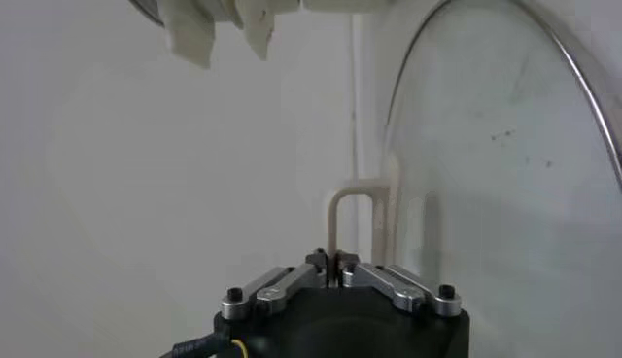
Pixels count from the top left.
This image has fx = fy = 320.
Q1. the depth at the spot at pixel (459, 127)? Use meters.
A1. Maybe 0.185 meters.

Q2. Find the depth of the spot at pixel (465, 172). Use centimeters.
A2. Maybe 18.1 centimeters.

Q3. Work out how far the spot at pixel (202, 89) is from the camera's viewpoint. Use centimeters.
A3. Roughly 58.2 centimeters from the viewpoint.

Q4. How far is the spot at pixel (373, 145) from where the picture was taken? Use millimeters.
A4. Looks like 435 millimeters.

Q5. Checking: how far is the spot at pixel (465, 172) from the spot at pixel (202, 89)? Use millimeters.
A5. I'd say 521 millimeters.

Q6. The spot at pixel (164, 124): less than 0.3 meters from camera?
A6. no

